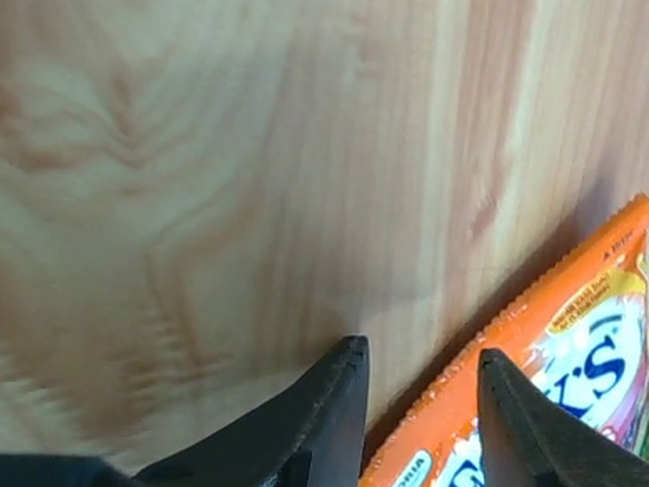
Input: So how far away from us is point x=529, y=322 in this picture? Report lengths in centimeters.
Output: It's 17.5 centimeters away.
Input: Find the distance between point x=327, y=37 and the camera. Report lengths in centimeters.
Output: Its depth is about 11.0 centimeters.
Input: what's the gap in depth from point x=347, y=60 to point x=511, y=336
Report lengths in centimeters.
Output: Close to 5.8 centimeters.
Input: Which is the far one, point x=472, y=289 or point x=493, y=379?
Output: Point x=472, y=289 is further.
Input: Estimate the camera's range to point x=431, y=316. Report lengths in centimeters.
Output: It's about 16.3 centimeters away.
